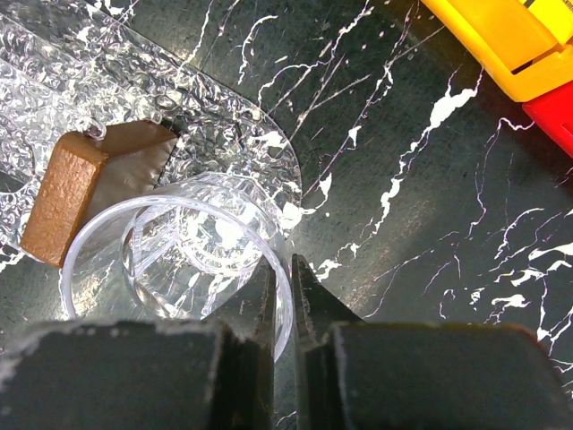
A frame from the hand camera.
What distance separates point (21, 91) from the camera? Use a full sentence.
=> Point (21, 91) appears at a camera distance of 8.0 inches.
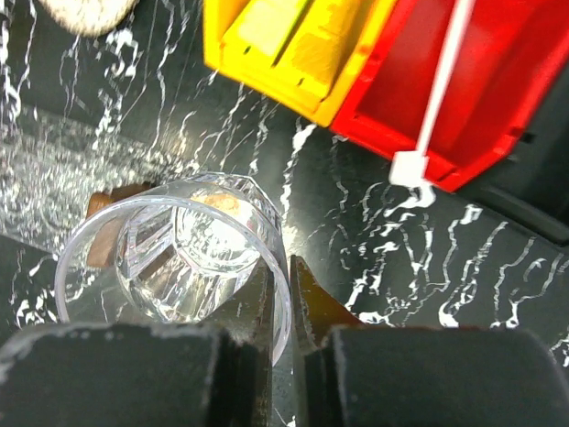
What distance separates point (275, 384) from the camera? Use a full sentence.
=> Point (275, 384) appears at a camera distance of 15.6 inches.
